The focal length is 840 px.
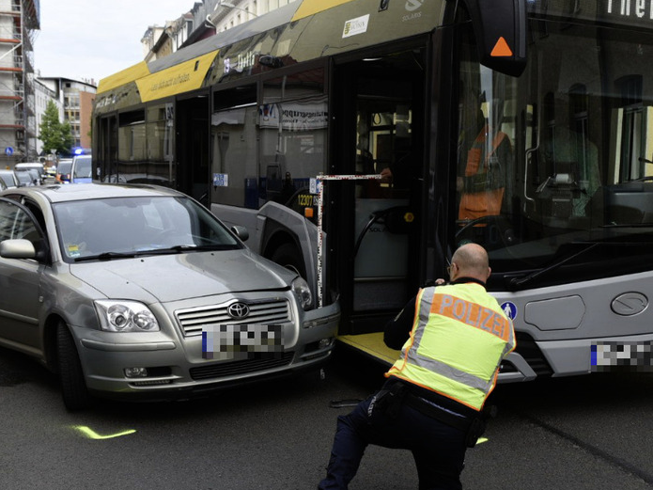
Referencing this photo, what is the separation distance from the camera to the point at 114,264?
605 centimetres

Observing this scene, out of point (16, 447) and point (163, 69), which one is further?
point (163, 69)

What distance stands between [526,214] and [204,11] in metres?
59.5

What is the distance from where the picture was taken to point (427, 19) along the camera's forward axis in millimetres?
5478

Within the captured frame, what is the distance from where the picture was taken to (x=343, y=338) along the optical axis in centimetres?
676

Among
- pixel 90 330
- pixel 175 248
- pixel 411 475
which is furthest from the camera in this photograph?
pixel 175 248

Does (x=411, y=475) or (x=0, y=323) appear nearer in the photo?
(x=411, y=475)

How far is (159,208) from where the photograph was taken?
23.1 ft

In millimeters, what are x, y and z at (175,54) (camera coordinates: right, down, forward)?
(-2153, -2717, 11941)

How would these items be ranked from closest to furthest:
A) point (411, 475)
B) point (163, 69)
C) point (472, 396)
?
1. point (472, 396)
2. point (411, 475)
3. point (163, 69)

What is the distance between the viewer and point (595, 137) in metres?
5.25

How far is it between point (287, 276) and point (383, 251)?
115 cm

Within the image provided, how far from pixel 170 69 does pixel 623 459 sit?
346 inches

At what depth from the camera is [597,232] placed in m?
5.25

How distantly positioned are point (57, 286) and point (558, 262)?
3375 millimetres

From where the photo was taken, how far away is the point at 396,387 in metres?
3.57

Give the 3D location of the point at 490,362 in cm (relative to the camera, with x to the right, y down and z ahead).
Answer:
(70, 50, 355)

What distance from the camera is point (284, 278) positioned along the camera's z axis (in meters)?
6.16

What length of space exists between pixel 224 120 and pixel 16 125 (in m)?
74.6

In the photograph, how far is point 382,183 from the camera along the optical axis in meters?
7.04

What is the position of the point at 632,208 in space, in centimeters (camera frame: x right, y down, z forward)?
(198, -24, 535)

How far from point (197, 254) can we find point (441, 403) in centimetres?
336
